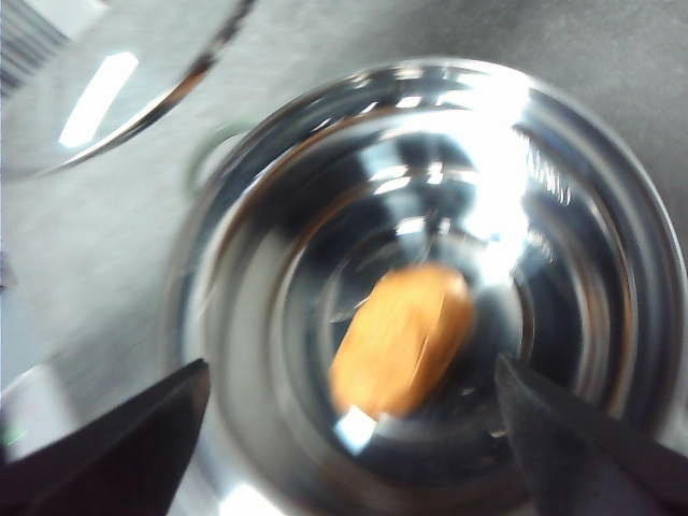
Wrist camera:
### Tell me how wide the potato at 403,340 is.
Approximately 0.057 metres.

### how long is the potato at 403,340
Approximately 0.086 metres.

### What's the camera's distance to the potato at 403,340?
Approximately 0.240 metres.

